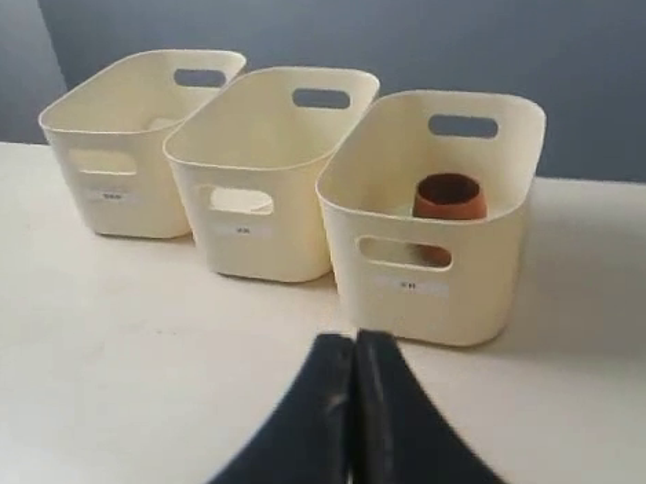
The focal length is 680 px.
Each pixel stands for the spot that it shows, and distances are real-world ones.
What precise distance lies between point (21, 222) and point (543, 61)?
30.93 inches

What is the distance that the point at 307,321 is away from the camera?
0.642 metres

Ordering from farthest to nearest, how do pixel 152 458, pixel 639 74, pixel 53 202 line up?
pixel 639 74 > pixel 53 202 > pixel 152 458

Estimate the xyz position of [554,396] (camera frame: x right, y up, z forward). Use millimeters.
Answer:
(181, -121, 534)

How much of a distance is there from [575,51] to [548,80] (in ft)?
0.198

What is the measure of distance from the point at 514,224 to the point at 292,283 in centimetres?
25.3

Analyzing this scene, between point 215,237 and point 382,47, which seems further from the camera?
point 382,47

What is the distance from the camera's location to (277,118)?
32.39 inches

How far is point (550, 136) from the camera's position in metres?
1.119

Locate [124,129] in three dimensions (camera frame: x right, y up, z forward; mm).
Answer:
(-251, 143, 872)

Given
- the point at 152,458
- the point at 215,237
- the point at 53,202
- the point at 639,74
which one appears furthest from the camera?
the point at 639,74

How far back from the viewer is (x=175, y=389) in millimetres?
594

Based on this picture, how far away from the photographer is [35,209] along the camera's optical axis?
87.9 centimetres

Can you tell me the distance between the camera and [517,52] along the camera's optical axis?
105.0cm

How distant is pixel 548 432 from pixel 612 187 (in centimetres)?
36.8

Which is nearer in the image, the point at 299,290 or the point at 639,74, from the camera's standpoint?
the point at 299,290

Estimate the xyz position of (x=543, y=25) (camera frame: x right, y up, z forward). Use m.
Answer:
(0.338, 0.333, 1.013)

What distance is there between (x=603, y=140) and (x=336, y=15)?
489mm

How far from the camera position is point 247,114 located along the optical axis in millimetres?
793

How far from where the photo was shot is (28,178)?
0.953 meters

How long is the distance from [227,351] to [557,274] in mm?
320

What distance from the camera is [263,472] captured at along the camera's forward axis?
0.076m

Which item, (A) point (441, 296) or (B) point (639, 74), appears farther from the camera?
(B) point (639, 74)
